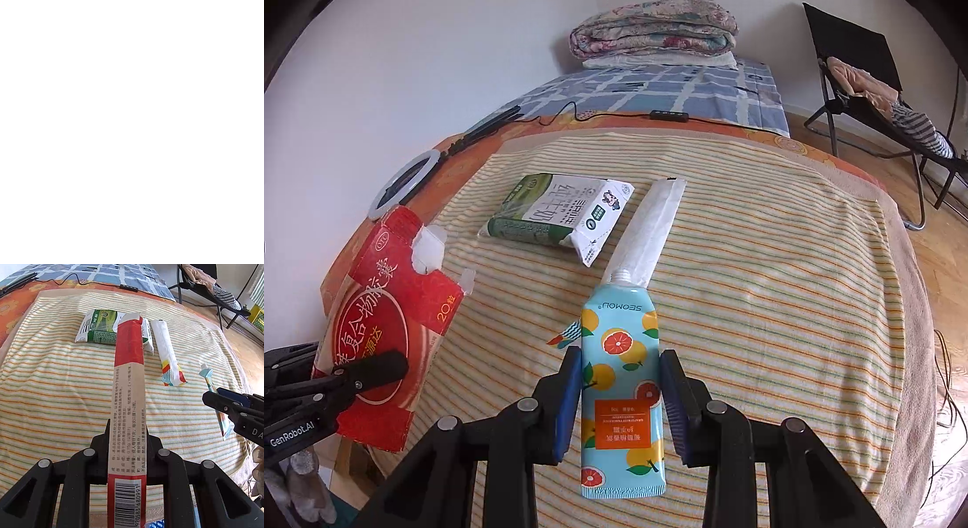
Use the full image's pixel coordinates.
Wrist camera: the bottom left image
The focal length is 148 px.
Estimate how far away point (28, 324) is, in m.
0.24
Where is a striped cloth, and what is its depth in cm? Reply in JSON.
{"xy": [53, 389], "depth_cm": 19.3}
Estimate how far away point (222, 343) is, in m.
0.39
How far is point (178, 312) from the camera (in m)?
0.40
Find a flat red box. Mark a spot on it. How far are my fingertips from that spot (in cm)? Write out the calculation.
Where the fingertips would meet: pixel (125, 424), depth ≈ 13.1 cm
Flat red box: pixel (128, 408), depth ≈ 6.8 cm
Forward = object depth - fingertip depth = 6.8 - 13.1 = -6.3 cm
Right of the fingertips ≈ 0.2 cm
Down from the fingertips ≈ -2.5 cm
Total distance = √(forward² + right² + down²) = √((-6.3)² + 0.2² + (-2.5)²) = 6.8 cm
